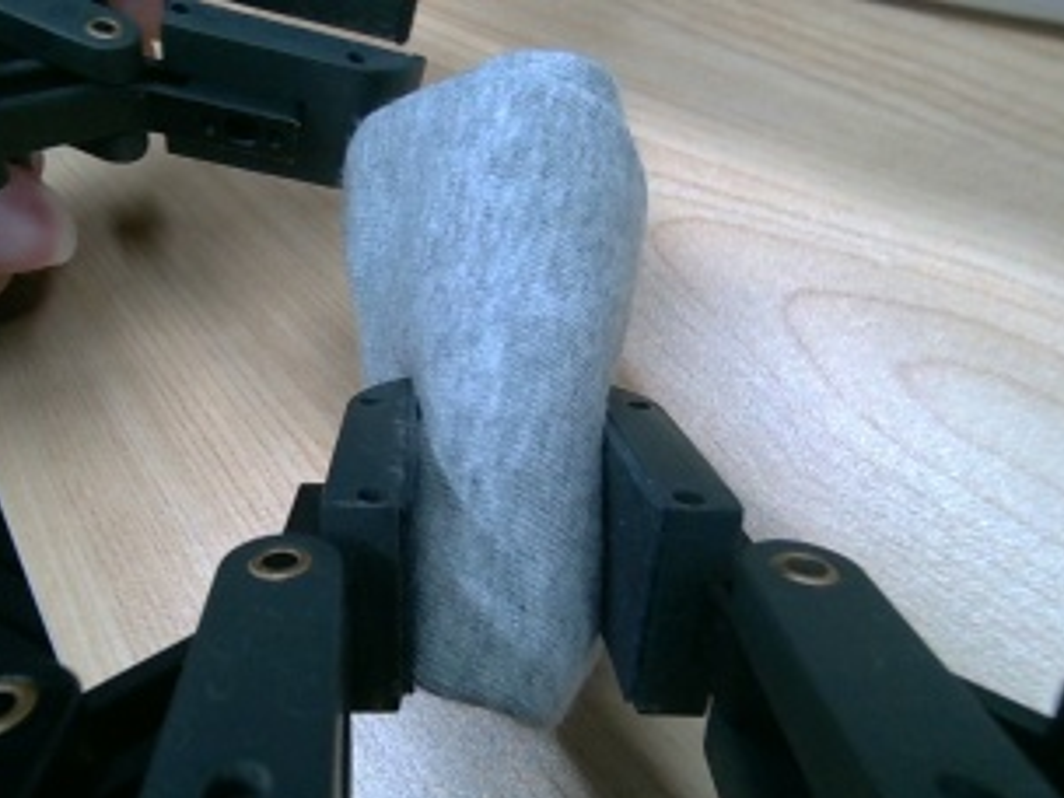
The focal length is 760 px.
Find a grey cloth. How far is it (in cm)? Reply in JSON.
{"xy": [491, 166], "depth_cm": 8.2}
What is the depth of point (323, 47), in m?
0.112
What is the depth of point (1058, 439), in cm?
10.2
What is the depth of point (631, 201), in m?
0.085
